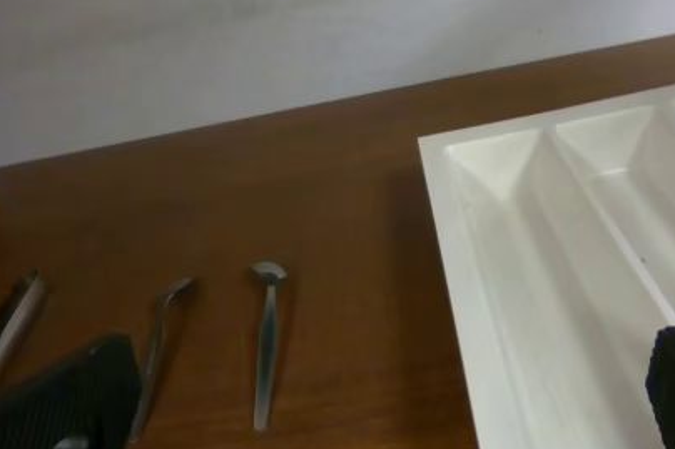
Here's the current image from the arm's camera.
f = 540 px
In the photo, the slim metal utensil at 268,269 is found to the left of the gripper.
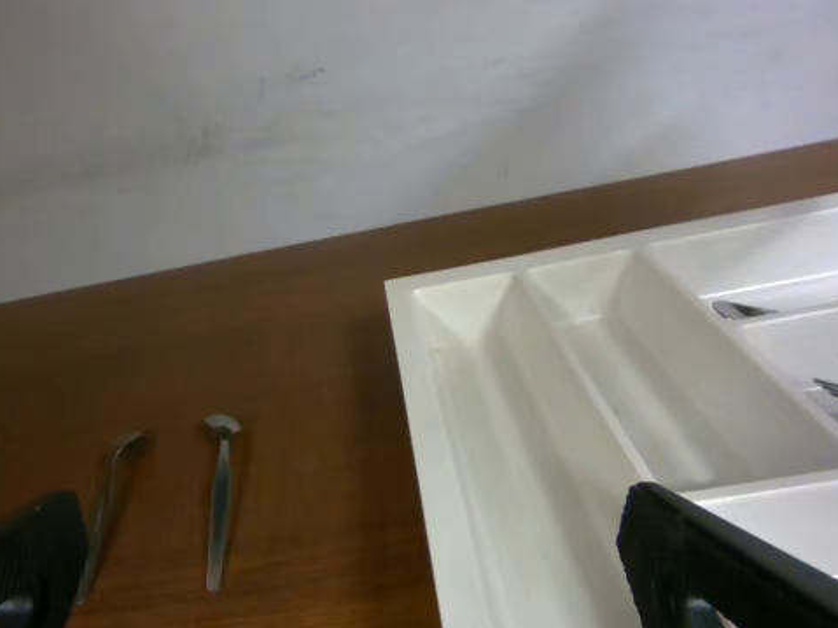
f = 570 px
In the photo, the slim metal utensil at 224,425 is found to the left of the gripper.
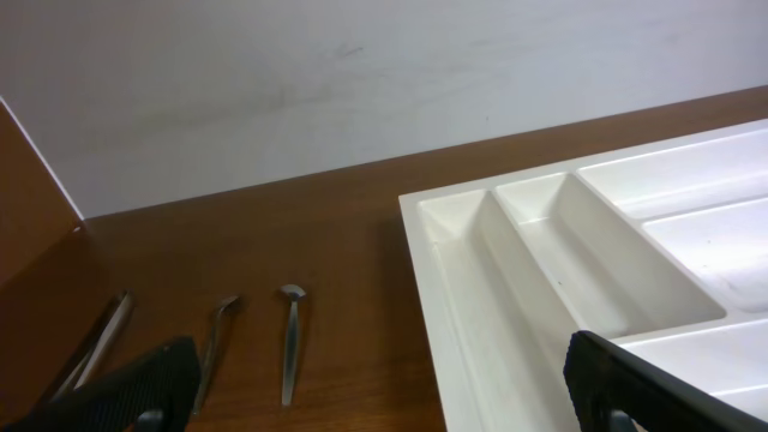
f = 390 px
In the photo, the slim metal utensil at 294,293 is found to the left of the gripper.
